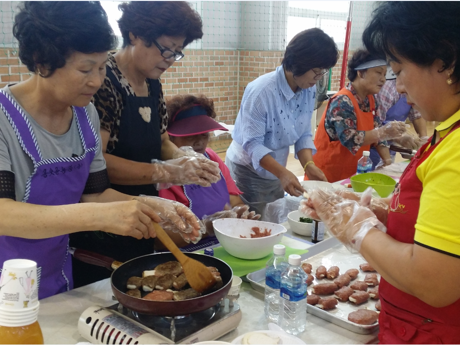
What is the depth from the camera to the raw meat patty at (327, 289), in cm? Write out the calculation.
Edge pixels: (313, 290), (338, 287)
Real size parallel to the image plane ≈ 9.2 cm
Size in pixels = sqrt((338 - 313)^2 + (290 - 287)^2) = 25 px
Focal length ≈ 450 px
Depth = focal length * real size / size in pixels = 450 * 9.2 / 25 = 165.6 cm
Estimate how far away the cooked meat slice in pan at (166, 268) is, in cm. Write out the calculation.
Edge pixels: (154, 268), (182, 268)
Real size parallel to the image plane ≈ 9.6 cm
Size in pixels = 182 - 154 = 28 px
Depth = focal length * real size / size in pixels = 450 * 9.6 / 28 = 154.3 cm
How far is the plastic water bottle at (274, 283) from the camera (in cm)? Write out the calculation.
Edge pixels: (280, 244), (267, 319)
Real size parallel to the image plane ≈ 24.9 cm
Size in pixels = sqrt((280 - 267)^2 + (319 - 244)^2) = 76 px
Depth = focal length * real size / size in pixels = 450 * 24.9 / 76 = 147.4 cm
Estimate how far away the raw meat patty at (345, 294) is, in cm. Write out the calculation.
Edge pixels: (348, 287), (339, 300)
Real size parallel to the image plane ≈ 5.9 cm
Size in pixels = sqrt((348 - 339)^2 + (300 - 287)^2) = 16 px
Depth = focal length * real size / size in pixels = 450 * 5.9 / 16 = 165.9 cm
